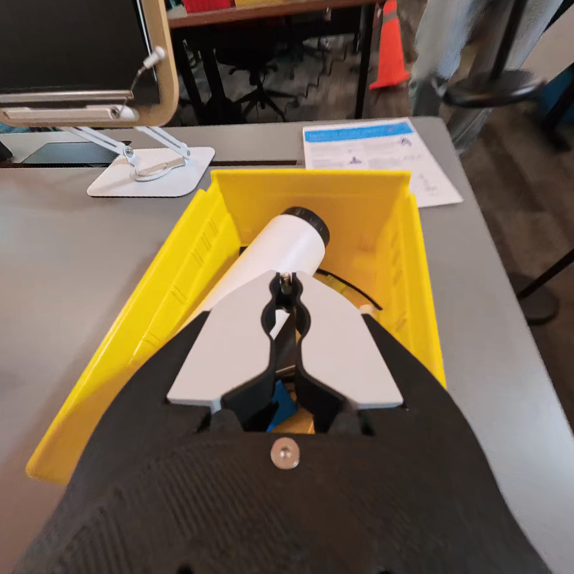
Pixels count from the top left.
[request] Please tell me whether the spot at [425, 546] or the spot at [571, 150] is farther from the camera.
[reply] The spot at [571, 150]
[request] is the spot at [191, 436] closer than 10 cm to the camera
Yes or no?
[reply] Yes
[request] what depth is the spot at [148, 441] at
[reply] 5.5 cm
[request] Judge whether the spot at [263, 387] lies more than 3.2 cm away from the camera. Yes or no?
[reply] Yes
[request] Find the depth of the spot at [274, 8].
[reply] 112.5 cm
